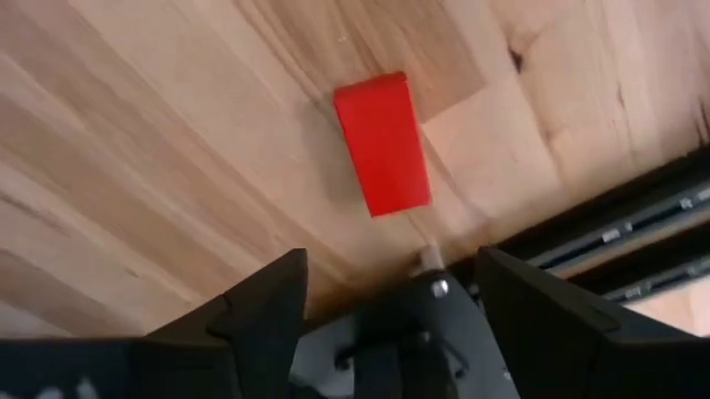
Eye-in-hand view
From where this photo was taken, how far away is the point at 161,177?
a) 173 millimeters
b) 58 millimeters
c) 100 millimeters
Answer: a) 173 millimeters
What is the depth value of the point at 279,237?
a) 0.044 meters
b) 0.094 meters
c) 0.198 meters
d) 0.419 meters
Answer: c) 0.198 meters
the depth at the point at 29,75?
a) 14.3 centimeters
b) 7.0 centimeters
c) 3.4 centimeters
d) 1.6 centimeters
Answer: a) 14.3 centimeters
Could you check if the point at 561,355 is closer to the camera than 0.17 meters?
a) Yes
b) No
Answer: a) Yes
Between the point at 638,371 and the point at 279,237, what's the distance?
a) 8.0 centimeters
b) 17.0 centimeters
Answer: b) 17.0 centimeters
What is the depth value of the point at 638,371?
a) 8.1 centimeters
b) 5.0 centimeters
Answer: b) 5.0 centimeters
